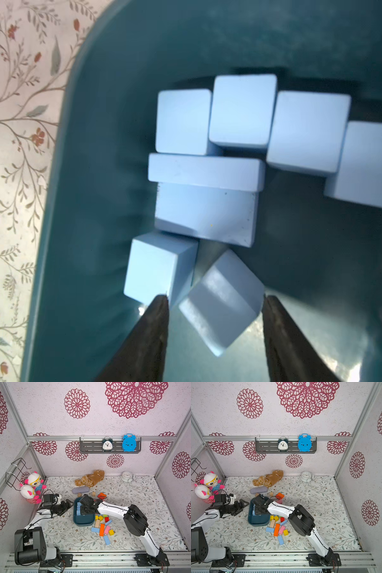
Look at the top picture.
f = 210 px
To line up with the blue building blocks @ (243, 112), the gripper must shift right.
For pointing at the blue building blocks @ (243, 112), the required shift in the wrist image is up.
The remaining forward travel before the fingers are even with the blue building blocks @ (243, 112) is 41 mm.
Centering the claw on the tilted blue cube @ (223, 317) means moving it 3 mm to the right and 8 mm down.
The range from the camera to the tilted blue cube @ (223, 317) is 100 mm.
